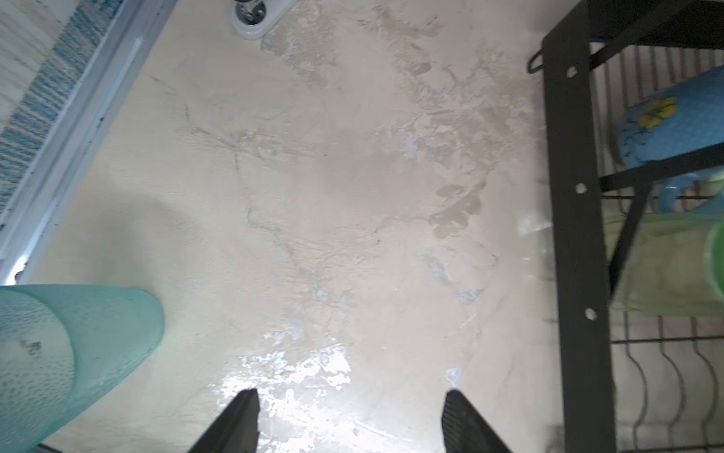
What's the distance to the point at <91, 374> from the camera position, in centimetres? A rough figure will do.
Depth: 16 cm.
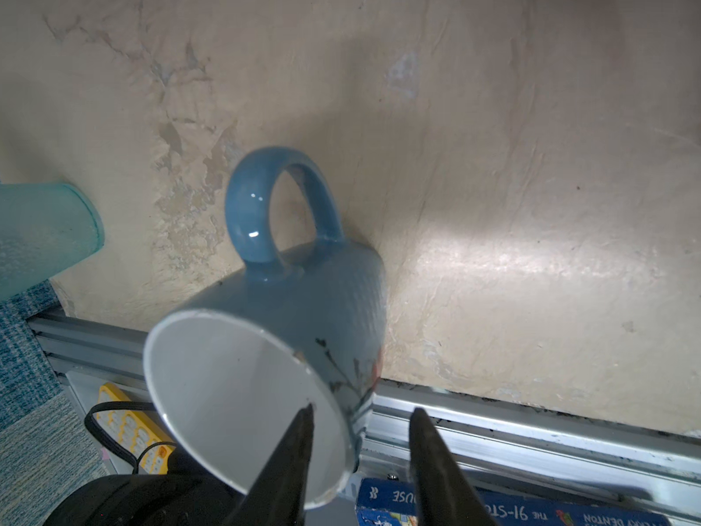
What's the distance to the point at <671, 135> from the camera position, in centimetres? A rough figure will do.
Depth: 11 cm.
